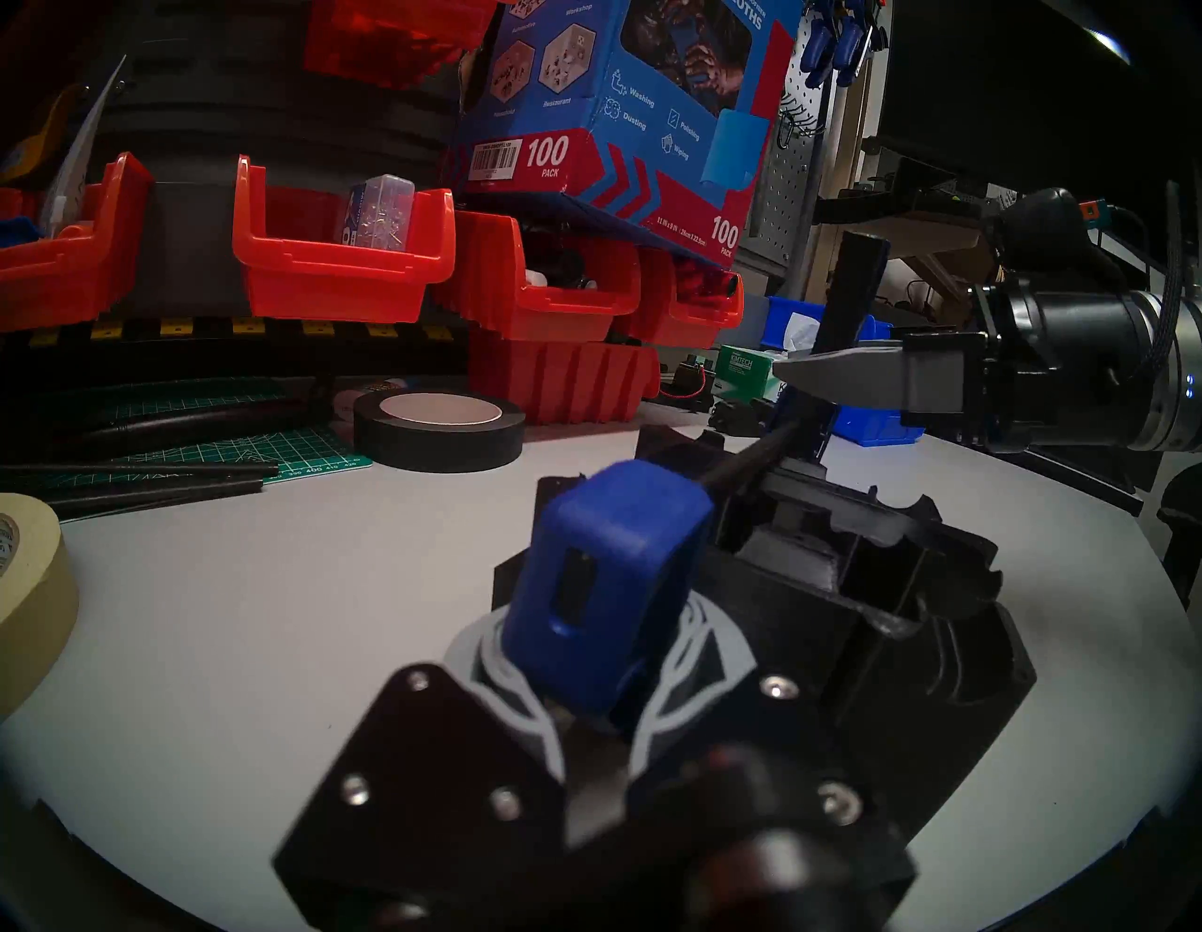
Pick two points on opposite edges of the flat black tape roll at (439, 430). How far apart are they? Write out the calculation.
Physical span ≈ 10.3 cm
Edge pixels: (353, 430), (523, 433)
Span in pixels = √((523 − 353)² + (433 − 430)²) = 170 px
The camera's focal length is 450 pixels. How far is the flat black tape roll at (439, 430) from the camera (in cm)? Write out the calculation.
Depth = focal length × physical span ÷ span in pixels = 450 × 10.3 ÷ 170 = 27.3 cm
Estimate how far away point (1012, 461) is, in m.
0.642
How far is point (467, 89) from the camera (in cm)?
29.5
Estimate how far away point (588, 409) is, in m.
0.410
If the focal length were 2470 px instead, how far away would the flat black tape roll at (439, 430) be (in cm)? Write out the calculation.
Depth = focal length × physical span ÷ span in pixels = 2470 × 10.3 ÷ 170 = 149.7 cm
